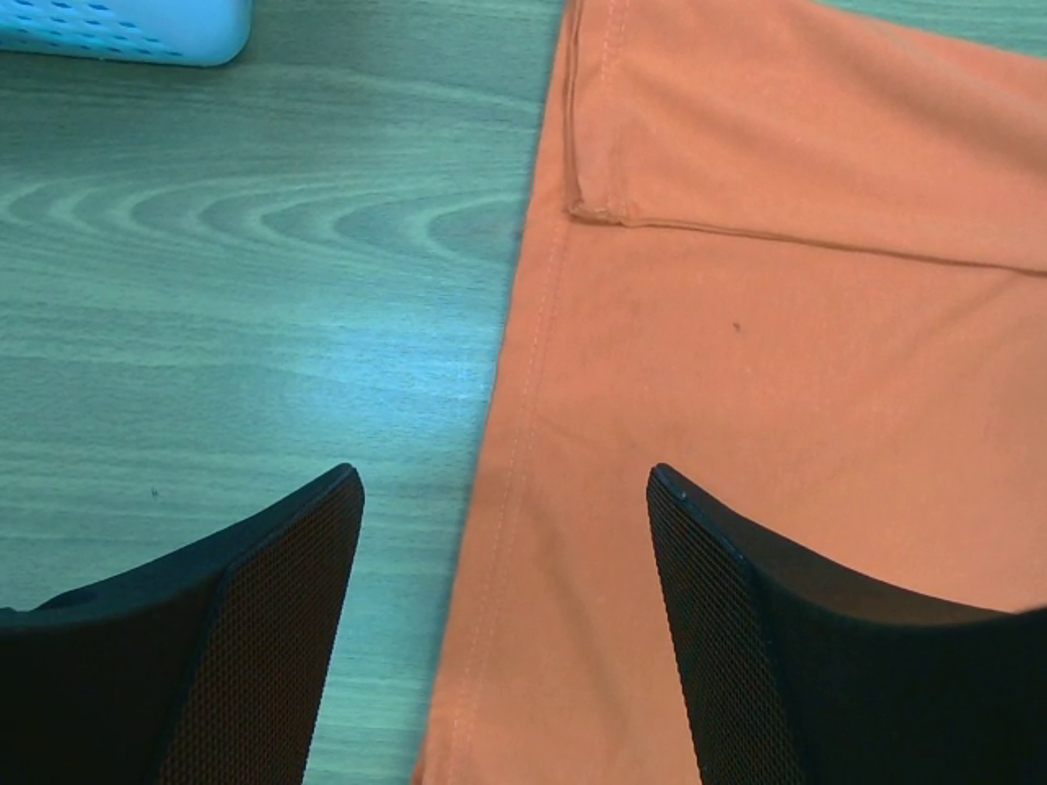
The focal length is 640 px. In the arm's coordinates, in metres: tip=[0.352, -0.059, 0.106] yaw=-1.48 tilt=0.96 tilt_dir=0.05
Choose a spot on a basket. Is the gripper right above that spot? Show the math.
Basket: pixel (148, 31)
Spot straight below the gripper: (501, 462)
Offset right in the picture ~ -0.113 m
Offset up in the picture ~ 0.140 m
Picture right, in the arm's axes = (cos(yaw), sin(yaw)) = (cos(-1.48), sin(-1.48)) = (0.091, -0.996)
Picture up, in the arm's axes = (-sin(yaw), cos(yaw)) = (0.996, 0.091)
Move = offset right * picture right + offset up * picture up = -0.113 * (0.091, -0.996) + 0.140 * (0.996, 0.091) = (0.129, 0.125) m
Goal = tip + move = (0.352, -0.059) + (0.129, 0.125) = (0.481, 0.066) m
Distance to move = sqrt(0.129**2 + 0.125**2) = 0.180 m
Lined up (within 0.02 m)? 0.180 >= 0.02, so no
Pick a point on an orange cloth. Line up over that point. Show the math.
Orange cloth: pixel (779, 293)
Spot straight below the gripper: (501, 462)
Offset right in the picture ~ 0.109 m
Offset up in the picture ~ 0.064 m
Picture right, in the arm's axes = (cos(yaw), sin(yaw)) = (cos(-1.48), sin(-1.48)) = (0.091, -0.996)
Picture up, in the arm's axes = (-sin(yaw), cos(yaw)) = (0.996, 0.091)
Move = offset right * picture right + offset up * picture up = 0.109 * (0.091, -0.996) + 0.064 * (0.996, 0.091) = (0.074, -0.103) m
Goal = tip + move = (0.352, -0.059) + (0.074, -0.103) = (0.426, -0.162) m
Distance to move = sqrt(0.074**2 + (-0.103)**2) = 0.127 m
Lined up before moving (within 0.02 m)? 0.127 >= 0.02, so no
